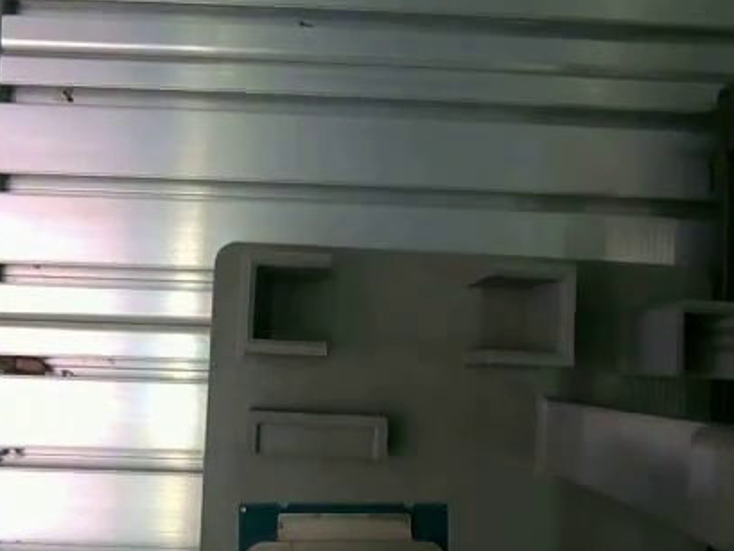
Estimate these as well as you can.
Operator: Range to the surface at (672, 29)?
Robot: 34.3 centimeters
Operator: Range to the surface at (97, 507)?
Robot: 29.0 centimeters
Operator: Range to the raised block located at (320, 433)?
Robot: 28.7 centimeters
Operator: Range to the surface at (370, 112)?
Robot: 32.3 centimeters
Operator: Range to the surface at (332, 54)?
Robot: 32.4 centimeters
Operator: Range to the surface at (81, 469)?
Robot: 29.1 centimeters
